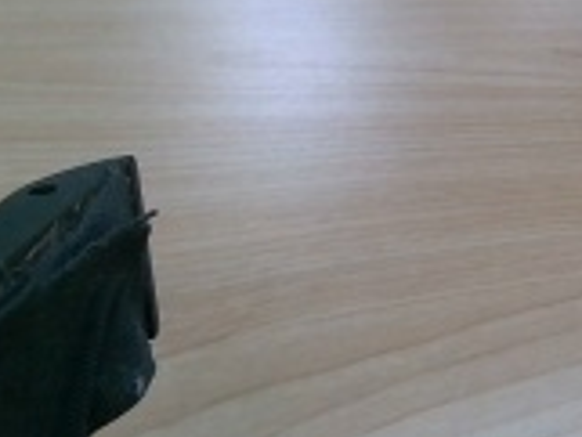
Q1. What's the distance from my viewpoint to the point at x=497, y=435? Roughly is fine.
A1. Approximately 6 inches

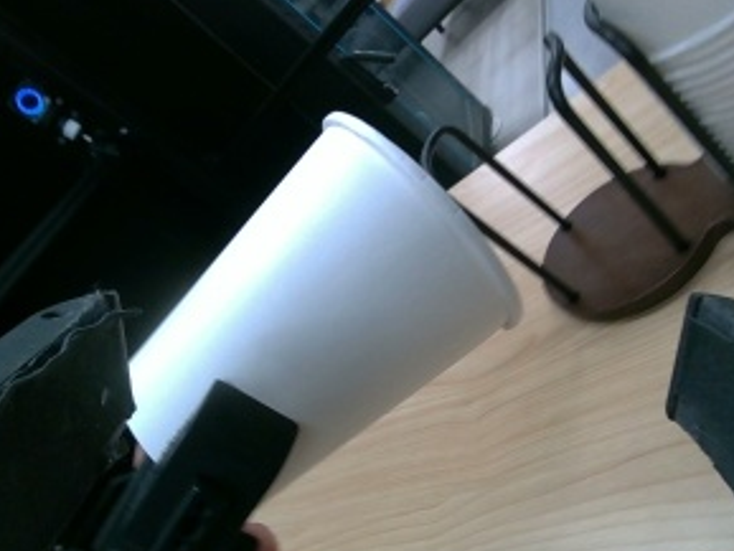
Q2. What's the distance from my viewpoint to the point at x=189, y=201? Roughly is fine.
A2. Approximately 59 inches

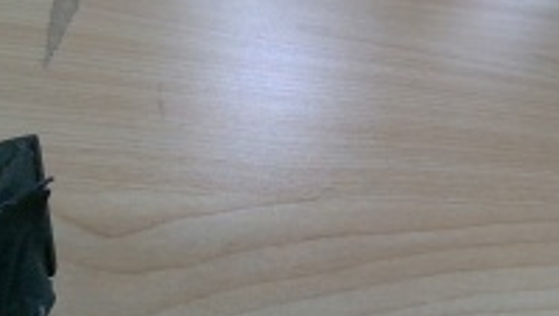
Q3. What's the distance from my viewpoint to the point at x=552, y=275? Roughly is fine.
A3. Approximately 7 inches

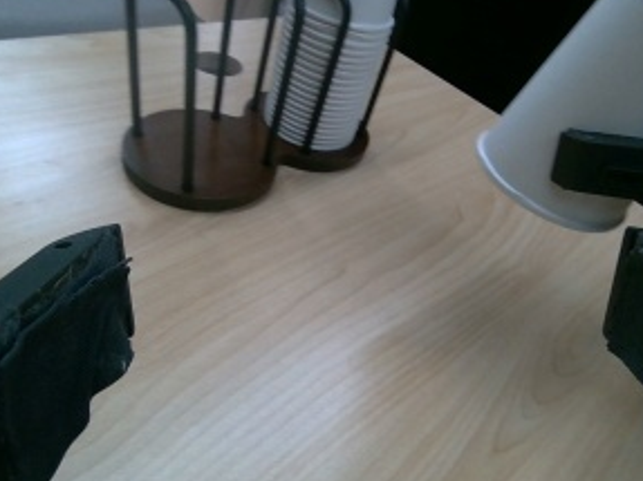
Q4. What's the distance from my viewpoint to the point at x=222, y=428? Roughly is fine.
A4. Approximately 9 inches

